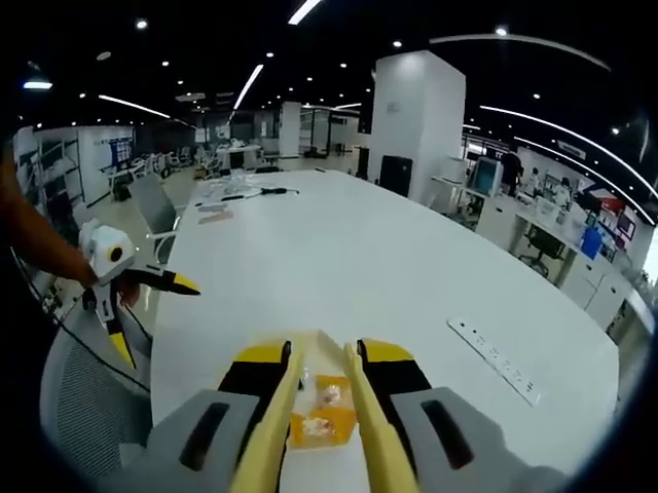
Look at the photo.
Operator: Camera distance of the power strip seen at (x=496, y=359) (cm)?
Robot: 29.1 cm.
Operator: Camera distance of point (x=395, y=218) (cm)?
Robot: 91.0 cm.
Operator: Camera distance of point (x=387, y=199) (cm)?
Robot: 115.8 cm.
